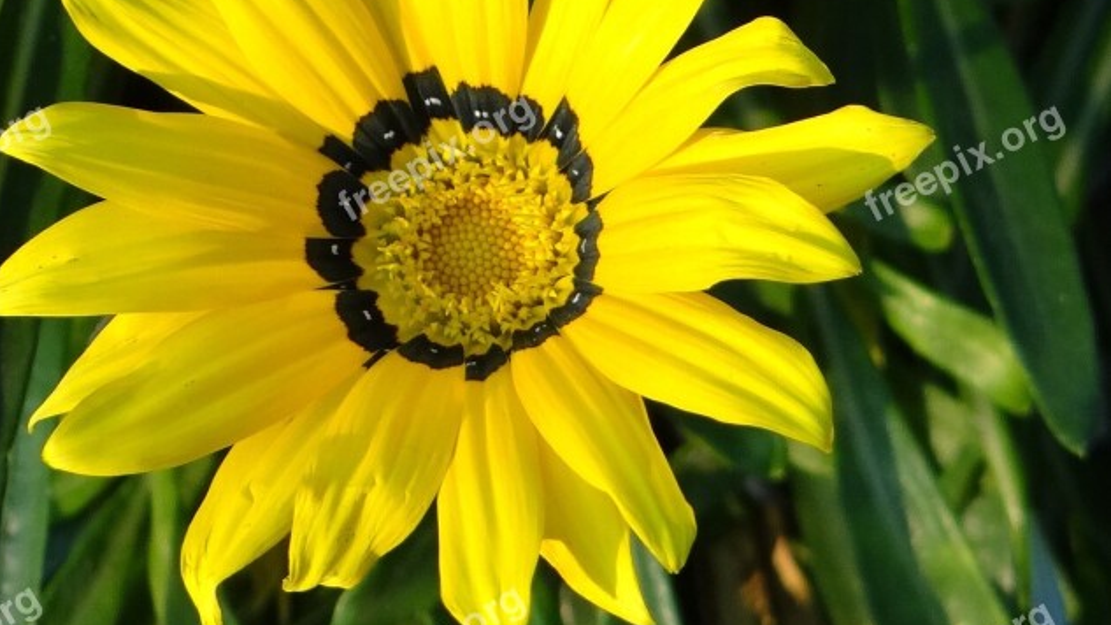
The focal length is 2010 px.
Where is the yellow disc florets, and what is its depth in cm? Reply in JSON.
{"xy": [469, 237], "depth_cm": 18.7}
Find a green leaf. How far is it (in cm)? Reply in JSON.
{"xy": [1006, 183], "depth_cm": 19.5}
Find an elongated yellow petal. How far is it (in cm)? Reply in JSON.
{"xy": [141, 265], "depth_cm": 15.8}
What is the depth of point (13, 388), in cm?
18.1
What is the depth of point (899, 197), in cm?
19.6
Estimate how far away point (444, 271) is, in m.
0.187
